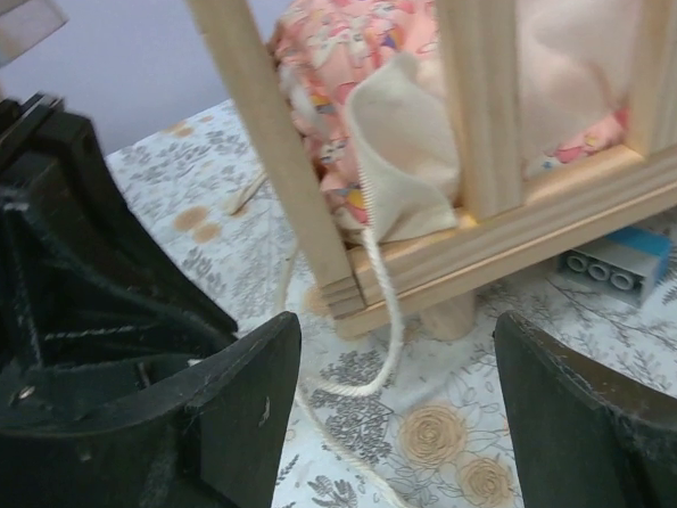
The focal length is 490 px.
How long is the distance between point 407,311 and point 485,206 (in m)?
0.064

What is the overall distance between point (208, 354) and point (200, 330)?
0.056 feet

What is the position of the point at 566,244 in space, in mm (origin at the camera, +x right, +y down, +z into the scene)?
(118, -5, 243)

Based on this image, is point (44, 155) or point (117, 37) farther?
point (117, 37)

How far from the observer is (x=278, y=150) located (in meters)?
0.179

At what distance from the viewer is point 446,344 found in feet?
1.078

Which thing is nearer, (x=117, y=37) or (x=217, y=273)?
(x=217, y=273)

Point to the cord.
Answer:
[396,314]

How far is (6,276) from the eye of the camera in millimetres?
187

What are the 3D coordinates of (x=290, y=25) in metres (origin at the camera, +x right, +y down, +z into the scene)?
(-0.034, -0.165, 0.365)

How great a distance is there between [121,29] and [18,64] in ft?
0.424

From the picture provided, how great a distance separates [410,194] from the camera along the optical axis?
0.659 feet

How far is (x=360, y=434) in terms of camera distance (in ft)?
0.987

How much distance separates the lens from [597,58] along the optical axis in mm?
227

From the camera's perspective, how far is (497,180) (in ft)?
0.689

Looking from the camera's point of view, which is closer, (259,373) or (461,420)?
(259,373)

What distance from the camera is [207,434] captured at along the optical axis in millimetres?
80

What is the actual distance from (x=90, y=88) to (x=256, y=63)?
25.85 inches

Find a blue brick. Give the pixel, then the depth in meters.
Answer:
[618, 262], 0.294 meters
